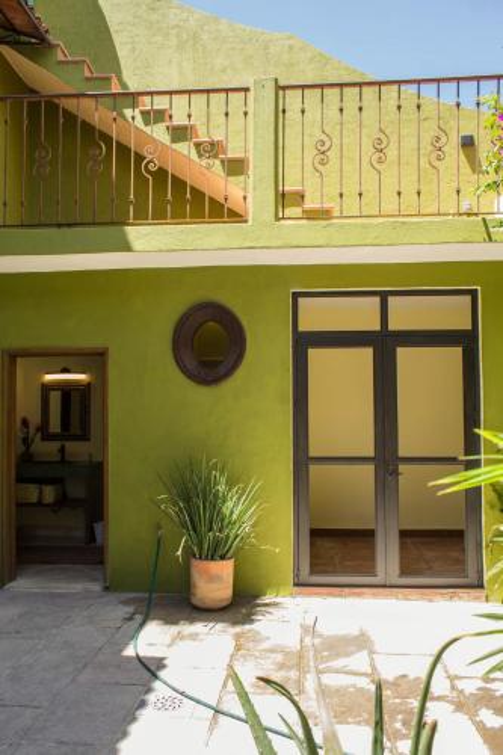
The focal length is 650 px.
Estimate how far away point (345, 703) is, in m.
3.451
